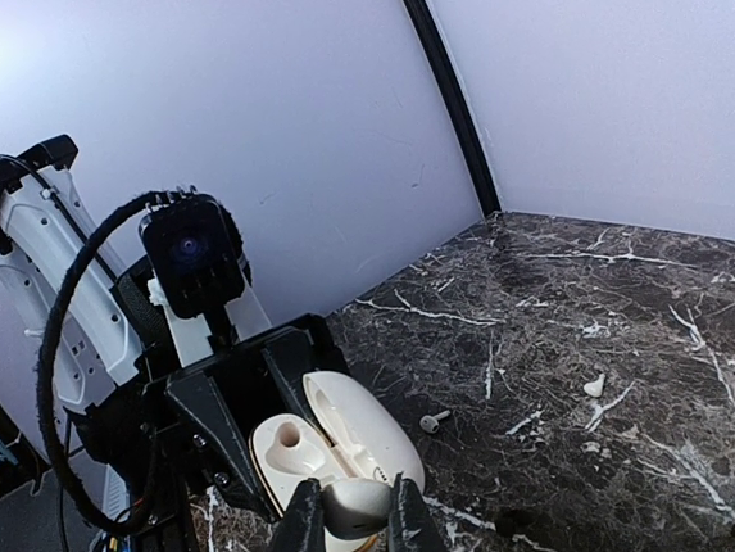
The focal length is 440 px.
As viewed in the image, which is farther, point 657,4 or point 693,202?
point 693,202

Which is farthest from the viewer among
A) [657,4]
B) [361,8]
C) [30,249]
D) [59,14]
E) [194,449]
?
[361,8]

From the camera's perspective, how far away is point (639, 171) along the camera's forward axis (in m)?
0.563

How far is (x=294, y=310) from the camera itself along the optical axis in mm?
757

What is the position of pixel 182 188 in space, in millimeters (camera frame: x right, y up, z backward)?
(-286, 137, -632)

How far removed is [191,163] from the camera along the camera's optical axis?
0.634m

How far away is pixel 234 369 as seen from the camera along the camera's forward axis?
7.47 inches

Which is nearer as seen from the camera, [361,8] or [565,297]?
[565,297]

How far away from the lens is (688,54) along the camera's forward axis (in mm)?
402

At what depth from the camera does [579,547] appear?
23.8cm

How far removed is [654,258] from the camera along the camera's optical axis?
49.2 cm

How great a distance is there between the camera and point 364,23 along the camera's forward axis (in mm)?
726

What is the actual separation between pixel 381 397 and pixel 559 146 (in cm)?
50.9

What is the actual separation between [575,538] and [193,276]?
0.963 ft

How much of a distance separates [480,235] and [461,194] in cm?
14.2

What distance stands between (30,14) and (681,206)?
102.9cm

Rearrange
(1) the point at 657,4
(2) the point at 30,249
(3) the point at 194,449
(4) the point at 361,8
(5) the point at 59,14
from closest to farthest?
1. (3) the point at 194,449
2. (2) the point at 30,249
3. (1) the point at 657,4
4. (5) the point at 59,14
5. (4) the point at 361,8

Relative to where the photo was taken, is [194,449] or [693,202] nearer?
[194,449]

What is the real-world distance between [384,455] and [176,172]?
63.3cm

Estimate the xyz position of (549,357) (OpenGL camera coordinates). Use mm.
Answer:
(190, -84, -427)

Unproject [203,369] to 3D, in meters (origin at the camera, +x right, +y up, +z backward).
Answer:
(-0.072, -0.041, -0.182)

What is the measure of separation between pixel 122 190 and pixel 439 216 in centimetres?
58.6

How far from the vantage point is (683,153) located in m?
0.482
